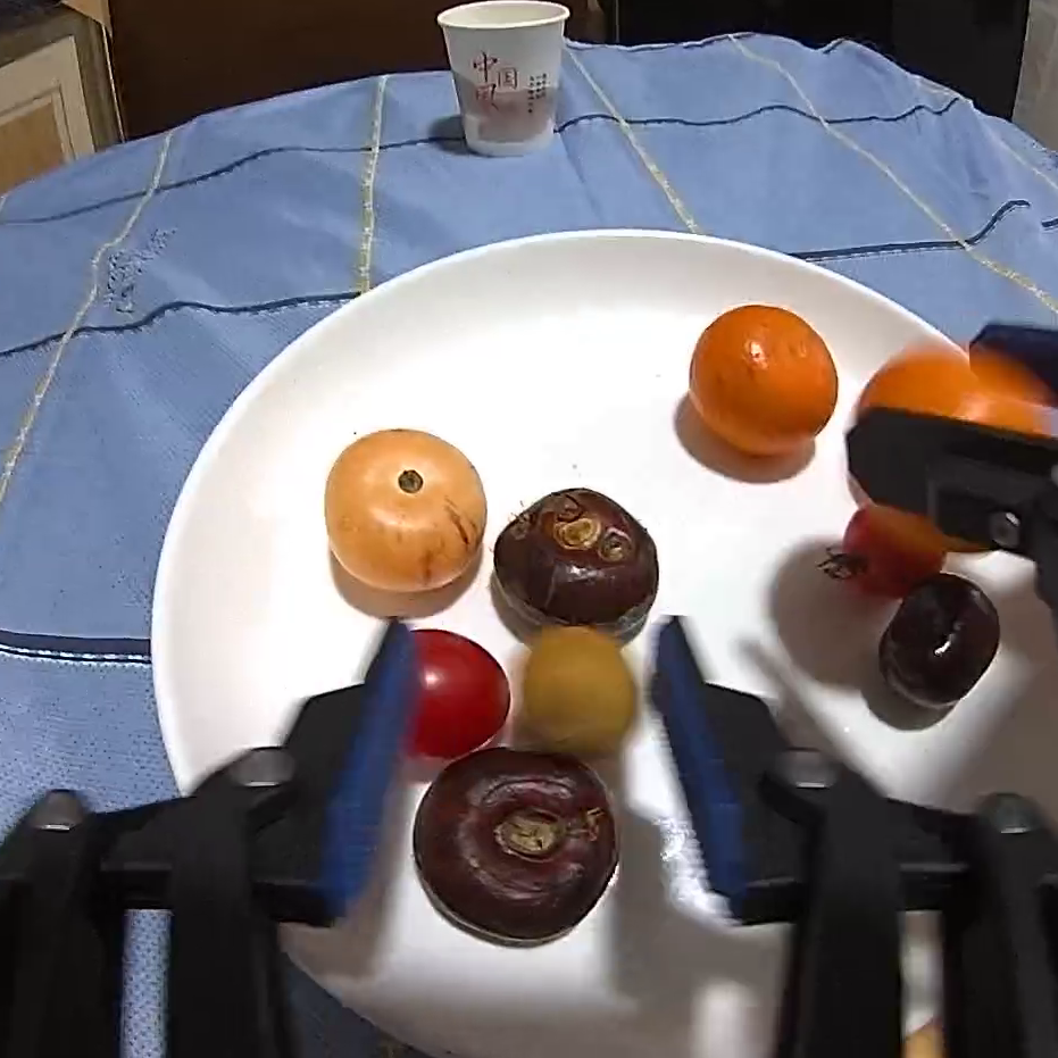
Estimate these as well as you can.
1. depth from camera for the red tomato
[A] 0.084 m
[B] 0.137 m
B
2. Depth reading at the cup?
[A] 1.352 m
[B] 0.334 m
[C] 0.166 m
[D] 0.672 m
B
3. I'd like the distance from the camera to the small yellow-brown fruit.
[A] 0.185 m
[B] 0.091 m
[C] 0.130 m
C
4. Compared to 0.044 m, is the small yellow-brown fruit wider?
[A] No
[B] Yes
A
5. What distance separates the white plate from the camera?
[A] 0.118 m
[B] 0.211 m
B
6. i need the depth for the dark chestnut
[A] 0.186 m
[B] 0.121 m
[C] 0.078 m
B
